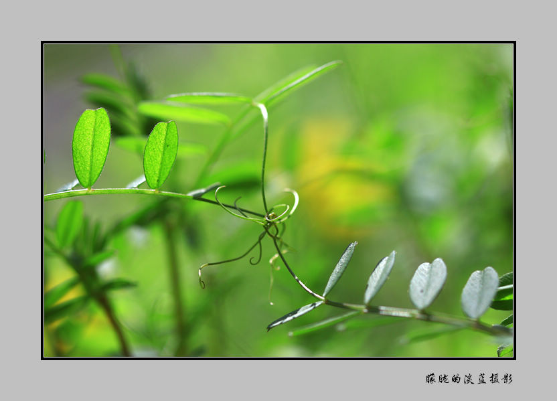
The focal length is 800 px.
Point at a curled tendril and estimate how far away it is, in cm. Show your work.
Pixel: (234, 258)
Opposite edges: (199, 277), (266, 232)
Span in the image = sqrt((266 - 199)^2 + (277 - 232)^2) = 81 px
Physical span: about 2.2 cm
Distance = focal length * physical span / span in the image = 800 * 2.2 / 81 = 21.7 cm
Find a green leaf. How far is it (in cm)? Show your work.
Pixel: (181, 112)
Opposite edges: (137, 106), (229, 119)
Span in the image = sqrt((229 - 137)^2 + (119 - 106)^2) = 93 px
Physical span: about 2.4 cm
Distance = focal length * physical span / span in the image = 800 * 2.4 / 93 = 20.6 cm
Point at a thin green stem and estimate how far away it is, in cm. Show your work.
Pixel: (140, 192)
Opposite edges: (46, 194), (263, 214)
Span in the image = sqrt((263 - 46)^2 + (214 - 194)^2) = 218 px
Physical span: about 4.7 cm
Distance = focal length * physical span / span in the image = 800 * 4.7 / 218 = 17.2 cm
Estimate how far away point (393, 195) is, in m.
0.29
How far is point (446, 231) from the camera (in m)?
0.28
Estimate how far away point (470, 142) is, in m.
0.28
